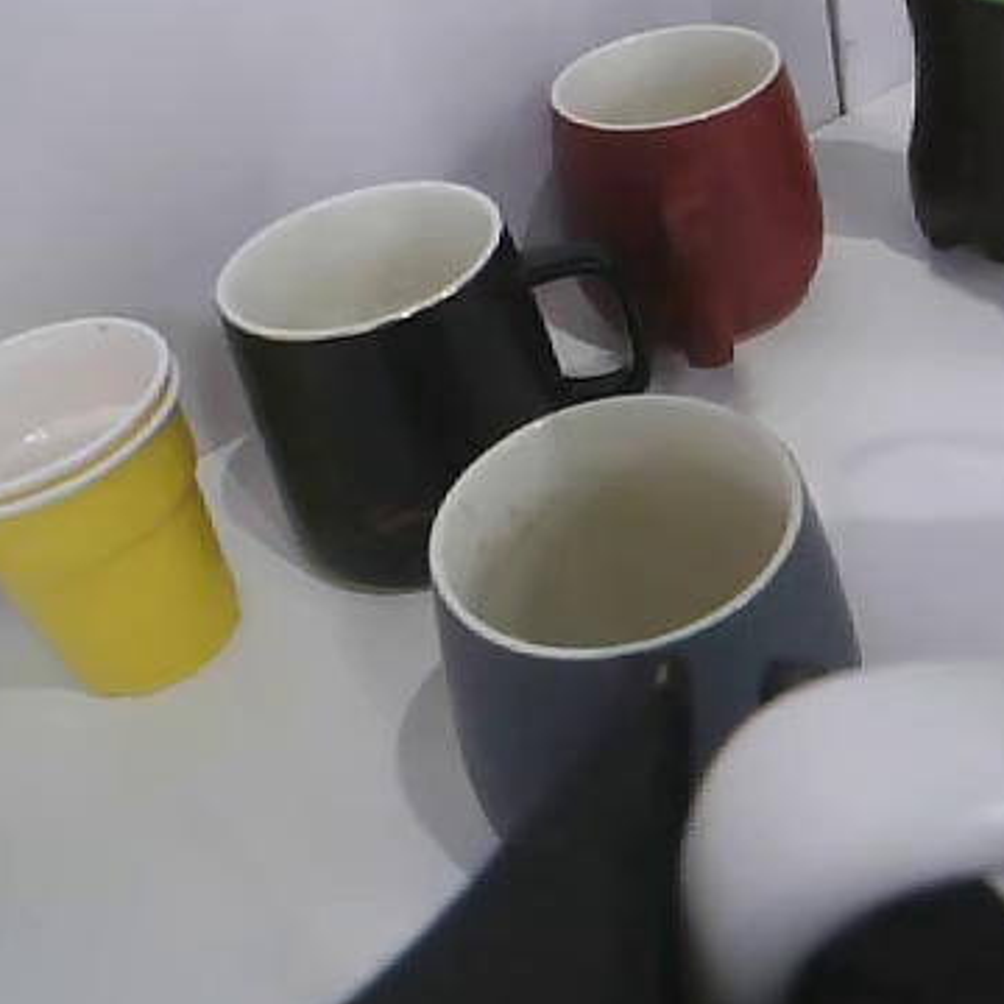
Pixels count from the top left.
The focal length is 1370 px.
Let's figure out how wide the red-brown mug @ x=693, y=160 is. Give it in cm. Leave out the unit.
9.1
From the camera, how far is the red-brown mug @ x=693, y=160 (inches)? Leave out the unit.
17.0
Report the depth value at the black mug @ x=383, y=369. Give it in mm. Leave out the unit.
361
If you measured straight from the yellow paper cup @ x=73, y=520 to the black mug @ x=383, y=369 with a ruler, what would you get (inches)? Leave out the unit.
3.3
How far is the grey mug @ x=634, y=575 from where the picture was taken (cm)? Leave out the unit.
32.4
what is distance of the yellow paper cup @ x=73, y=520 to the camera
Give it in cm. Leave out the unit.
33.8
